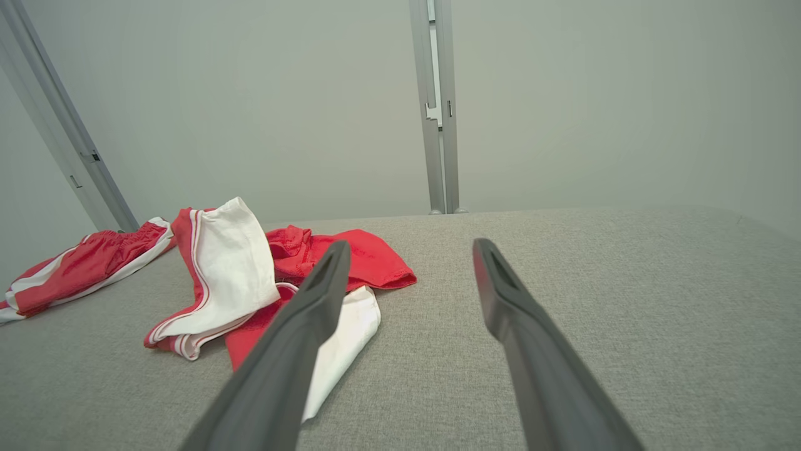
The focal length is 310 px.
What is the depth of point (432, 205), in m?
0.813
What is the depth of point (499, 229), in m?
0.421
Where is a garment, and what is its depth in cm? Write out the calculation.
Pixel: (221, 238)
Endpoints: (206, 341), (240, 199)
Span in pixels = sqrt((240 - 206)^2 + (341 - 199)^2) = 146 px
Physical span: about 14.3 cm
Depth = focal length * physical span / span in pixels = 310 * 14.3 / 146 = 30.4 cm
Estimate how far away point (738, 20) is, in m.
0.533
